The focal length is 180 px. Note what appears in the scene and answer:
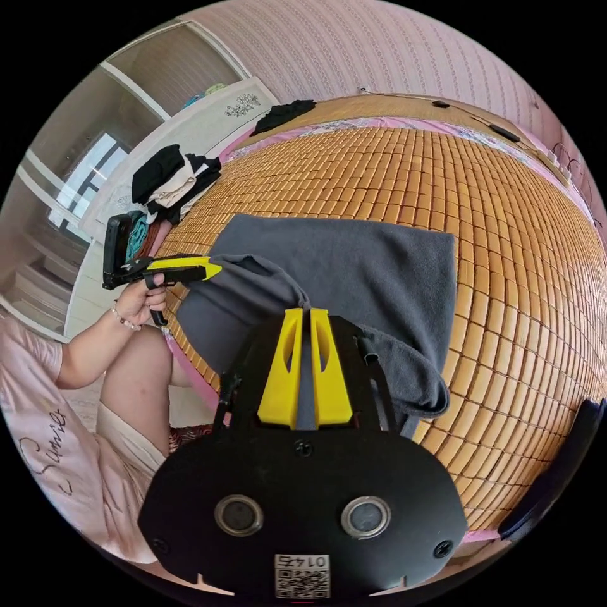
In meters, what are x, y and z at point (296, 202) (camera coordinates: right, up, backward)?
(-0.016, 0.223, -0.333)

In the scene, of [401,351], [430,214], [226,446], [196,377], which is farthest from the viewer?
[196,377]

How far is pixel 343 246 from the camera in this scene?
0.23 meters

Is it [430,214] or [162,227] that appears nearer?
[430,214]

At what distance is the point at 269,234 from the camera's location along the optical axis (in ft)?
0.99

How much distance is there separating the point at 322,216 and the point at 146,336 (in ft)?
1.69

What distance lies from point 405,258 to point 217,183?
0.87 meters

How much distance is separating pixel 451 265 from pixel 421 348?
0.323 ft

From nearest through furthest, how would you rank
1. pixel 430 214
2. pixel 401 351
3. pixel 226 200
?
pixel 401 351 < pixel 430 214 < pixel 226 200

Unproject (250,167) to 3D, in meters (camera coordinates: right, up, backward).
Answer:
(-0.212, 0.551, -0.541)

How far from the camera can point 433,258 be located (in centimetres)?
16.3

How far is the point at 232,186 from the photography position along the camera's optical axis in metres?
0.52

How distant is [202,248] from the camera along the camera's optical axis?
1.373ft

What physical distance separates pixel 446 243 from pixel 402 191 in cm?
14.8

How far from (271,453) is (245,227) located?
0.38 meters

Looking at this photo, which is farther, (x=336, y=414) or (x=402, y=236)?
(x=402, y=236)

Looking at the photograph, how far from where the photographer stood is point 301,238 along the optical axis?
26.5 cm

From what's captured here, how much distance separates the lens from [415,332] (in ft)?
0.50

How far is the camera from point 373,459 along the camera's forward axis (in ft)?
0.13

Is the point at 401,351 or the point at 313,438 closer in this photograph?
the point at 313,438

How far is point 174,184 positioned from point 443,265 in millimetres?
835

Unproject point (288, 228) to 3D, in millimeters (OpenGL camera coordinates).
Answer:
(-27, 138, -286)

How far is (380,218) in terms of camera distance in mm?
236
